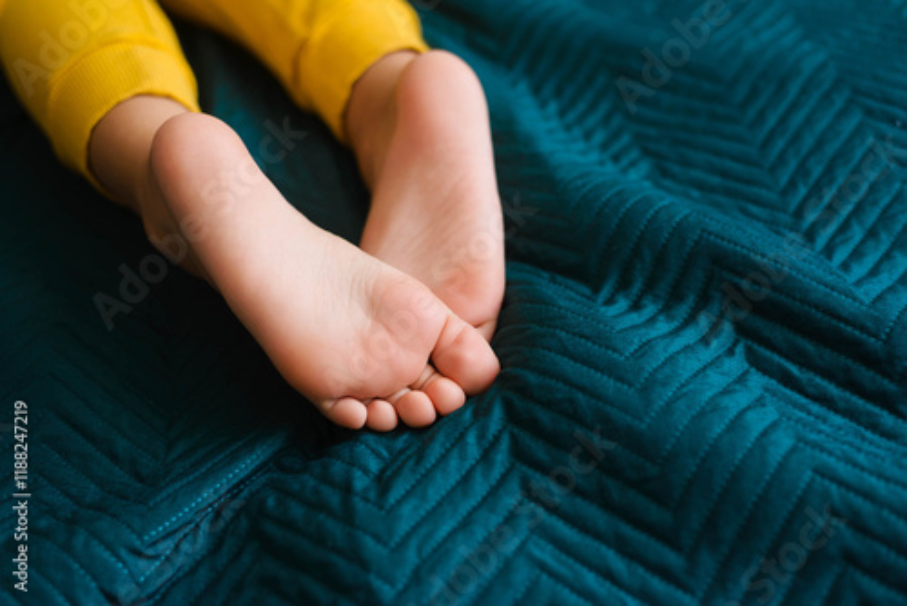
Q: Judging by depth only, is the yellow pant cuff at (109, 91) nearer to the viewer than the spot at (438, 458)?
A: Nope.
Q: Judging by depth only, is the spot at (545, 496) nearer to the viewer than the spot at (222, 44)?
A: Yep.
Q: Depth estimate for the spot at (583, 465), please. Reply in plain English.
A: The range from the camera to the spot at (583, 465) is 44.2 cm.
